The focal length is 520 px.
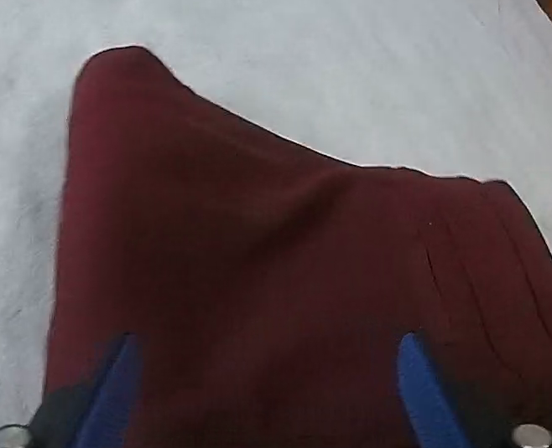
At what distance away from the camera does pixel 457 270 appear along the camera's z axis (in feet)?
0.878

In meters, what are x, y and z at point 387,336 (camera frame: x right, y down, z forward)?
(0.050, 0.051, 0.227)

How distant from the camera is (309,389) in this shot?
0.652 ft

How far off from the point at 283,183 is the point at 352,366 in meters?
0.098

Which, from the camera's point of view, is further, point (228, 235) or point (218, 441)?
point (228, 235)

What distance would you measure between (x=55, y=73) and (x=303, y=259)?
19.5 centimetres

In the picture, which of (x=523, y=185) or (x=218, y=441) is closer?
(x=218, y=441)

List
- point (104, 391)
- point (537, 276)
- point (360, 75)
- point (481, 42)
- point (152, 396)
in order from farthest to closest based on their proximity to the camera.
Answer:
point (481, 42)
point (360, 75)
point (537, 276)
point (152, 396)
point (104, 391)

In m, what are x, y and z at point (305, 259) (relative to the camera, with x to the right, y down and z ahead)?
(0.014, 0.016, 0.238)

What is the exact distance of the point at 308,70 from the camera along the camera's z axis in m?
0.411

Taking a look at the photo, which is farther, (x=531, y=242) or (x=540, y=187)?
(x=540, y=187)

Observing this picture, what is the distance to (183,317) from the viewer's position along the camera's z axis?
0.627 ft

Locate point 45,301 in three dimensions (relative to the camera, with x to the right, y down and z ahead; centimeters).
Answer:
(-10.3, 3.5, 21.4)

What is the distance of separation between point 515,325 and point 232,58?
0.894 ft

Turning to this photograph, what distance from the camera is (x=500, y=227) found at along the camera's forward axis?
29.8cm

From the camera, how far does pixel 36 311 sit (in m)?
0.209

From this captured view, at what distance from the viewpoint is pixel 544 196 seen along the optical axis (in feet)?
1.514

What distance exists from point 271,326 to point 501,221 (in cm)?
17.5

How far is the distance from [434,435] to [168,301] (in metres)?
0.123

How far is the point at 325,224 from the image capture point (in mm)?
256

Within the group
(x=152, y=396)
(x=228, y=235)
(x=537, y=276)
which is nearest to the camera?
(x=152, y=396)

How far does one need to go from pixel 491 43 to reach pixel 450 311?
0.531 m

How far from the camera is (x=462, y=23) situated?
2.080 ft
